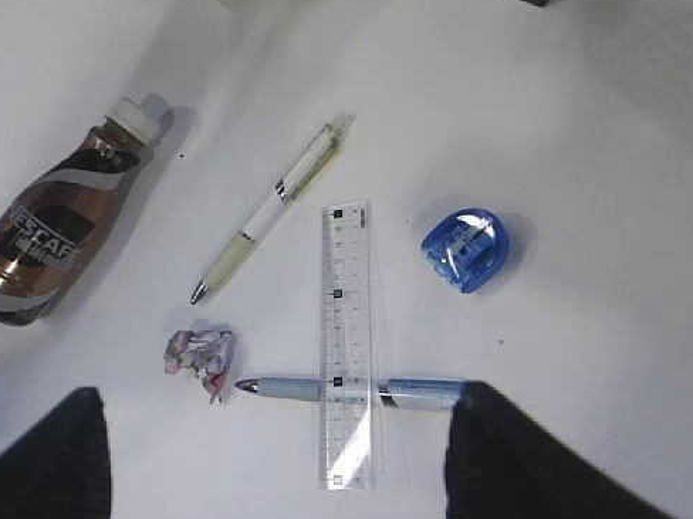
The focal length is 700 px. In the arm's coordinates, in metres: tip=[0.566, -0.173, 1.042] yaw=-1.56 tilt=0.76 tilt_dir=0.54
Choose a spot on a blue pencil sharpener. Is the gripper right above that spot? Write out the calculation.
Blue pencil sharpener: at (465, 248)
Spot straight below the gripper: (487, 404)
Gap right in the image ~ -0.003 m
Gap up in the image ~ 0.078 m
Image right, in the arm's axes = (cos(yaw), sin(yaw)) = (cos(-1.56), sin(-1.56)) = (0.011, -1.000)
Image up, in the arm's axes = (-sin(yaw), cos(yaw)) = (1.000, 0.011)
Move = gap right * image right + gap up * image up = -0.003 * (0.011, -1.000) + 0.078 * (1.000, 0.011) = (0.078, 0.004) m
Goal = tip + move = (0.566, -0.173) + (0.078, 0.004) = (0.644, -0.169) m
Distance to move = sqrt(0.078**2 + 0.004**2) = 0.078 m
Lined up (within 0.02 m)? 0.078 >= 0.02, so no
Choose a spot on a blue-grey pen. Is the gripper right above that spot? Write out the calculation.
Blue-grey pen: at (413, 394)
Spot straight below the gripper: (487, 404)
Gap right in the image ~ -0.035 m
Gap up in the image ~ 0.005 m
Image right, in the arm's axes = (cos(yaw), sin(yaw)) = (cos(-1.56), sin(-1.56)) = (0.011, -1.000)
Image up, in the arm's axes = (-sin(yaw), cos(yaw)) = (1.000, 0.011)
Move = gap right * image right + gap up * image up = -0.035 * (0.011, -1.000) + 0.005 * (1.000, 0.011) = (0.005, 0.035) m
Goal = tip + move = (0.566, -0.173) + (0.005, 0.035) = (0.571, -0.138) m
Distance to move = sqrt(0.005**2 + 0.035**2) = 0.035 m
Lined up (within 0.02 m)? 0.035 >= 0.02, so no
